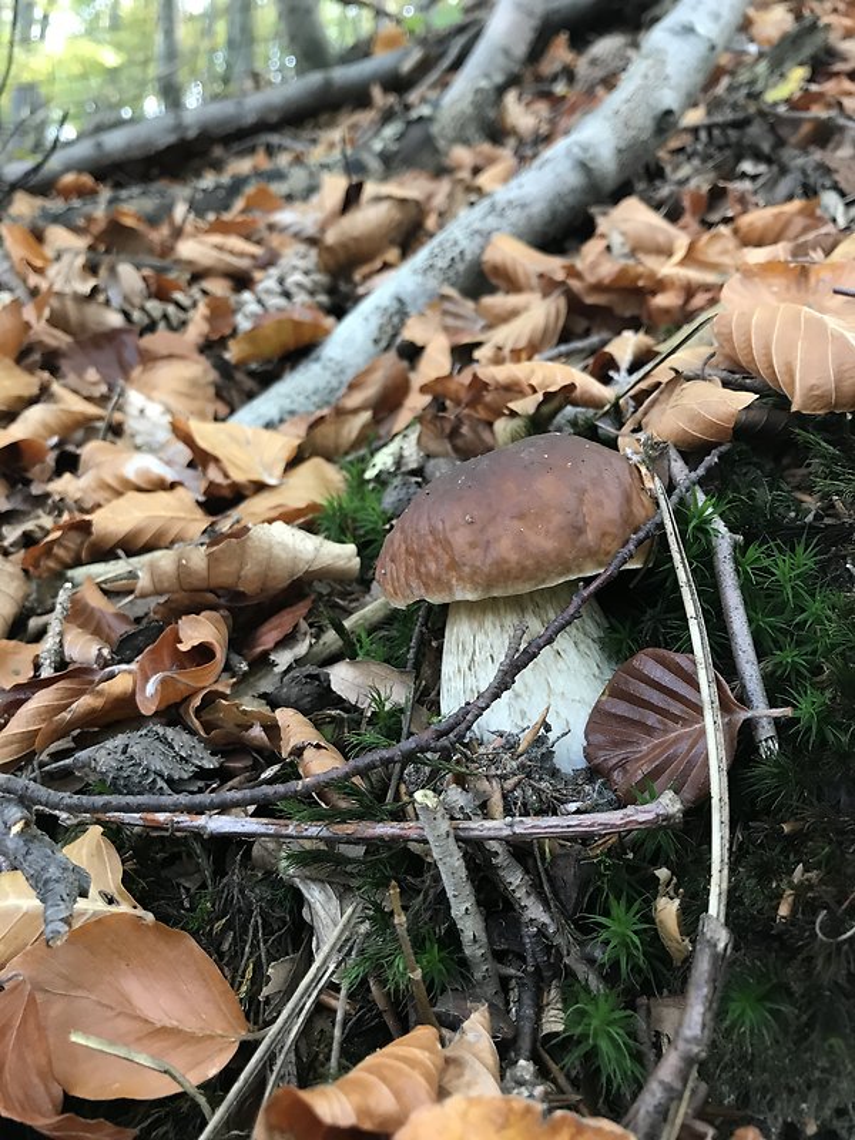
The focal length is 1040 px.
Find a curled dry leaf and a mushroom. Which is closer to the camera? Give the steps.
Curled dry leaf: at (131, 1005), depth ≈ 29.6 cm
Mushroom: at (519, 574), depth ≈ 33.5 cm
Comparison: 29.6 < 33.5
Answer: curled dry leaf
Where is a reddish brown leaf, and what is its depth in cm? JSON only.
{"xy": [657, 727], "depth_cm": 33.2}
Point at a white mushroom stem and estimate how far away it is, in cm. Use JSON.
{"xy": [537, 681], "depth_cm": 36.8}
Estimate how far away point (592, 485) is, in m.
0.345
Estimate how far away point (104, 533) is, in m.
0.477
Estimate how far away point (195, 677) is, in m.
0.390
